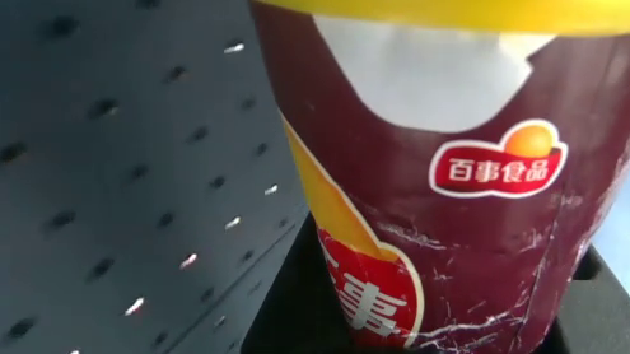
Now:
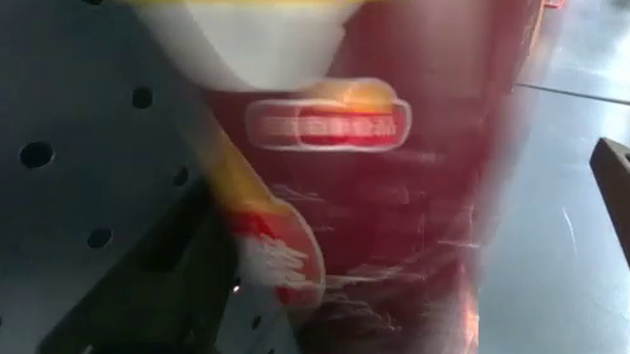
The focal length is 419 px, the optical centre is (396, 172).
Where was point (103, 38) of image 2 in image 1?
[157, 30]
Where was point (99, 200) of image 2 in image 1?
[143, 141]
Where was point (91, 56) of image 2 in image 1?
[148, 42]
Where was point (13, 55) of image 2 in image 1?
[101, 40]
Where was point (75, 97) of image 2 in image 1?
[135, 69]
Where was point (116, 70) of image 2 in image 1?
[163, 52]
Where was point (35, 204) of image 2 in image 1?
[103, 138]
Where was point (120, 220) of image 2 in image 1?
[155, 157]
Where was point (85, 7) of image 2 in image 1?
[148, 8]
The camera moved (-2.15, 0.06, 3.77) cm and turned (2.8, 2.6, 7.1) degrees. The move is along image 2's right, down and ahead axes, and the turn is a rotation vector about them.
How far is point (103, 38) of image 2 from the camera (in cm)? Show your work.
Match in image 1: (157, 30)
Lens distortion: small
With the camera's turn undone = (157, 30) rotated by (-2.8, -2.6, -7.1) degrees = (120, 81)
Parallax in y = 81 - 38 = 43 px
Pixels from centre = 81 - 172 = -91 px
Depth = (focal length * move down - pixels from centre * move ahead) / parallax = (419 * 0.06 - (-91) * 3.77) / 43 = (25.14 - (-343.07)) / 43 = 368.21 / 43 = 8.6 cm
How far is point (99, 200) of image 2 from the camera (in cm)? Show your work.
Match in image 1: (143, 141)
Lens distortion: small
With the camera's turn undone = (143, 141) rotated by (-2.8, -2.6, -7.1) degrees = (116, 194)
Parallax in x = 116 - 99 = 17 px
Pixels from centre = 116 - 396 = -280 px
Depth = (focal length * move right - pixels from centre * move ahead) / parallax = (419 * (-2.15) - (-280) * 3.77) / 17 = (-900.85 - (-1055.6)) / 17 = 154.75 / 17 = 9.1 cm
